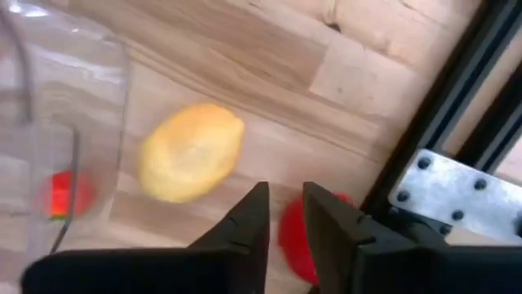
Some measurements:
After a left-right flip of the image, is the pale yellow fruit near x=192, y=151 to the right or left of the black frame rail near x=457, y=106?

Right

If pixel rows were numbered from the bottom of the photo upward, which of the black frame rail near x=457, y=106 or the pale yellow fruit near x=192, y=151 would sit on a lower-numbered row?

The pale yellow fruit

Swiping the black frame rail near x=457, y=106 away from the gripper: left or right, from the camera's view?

Right

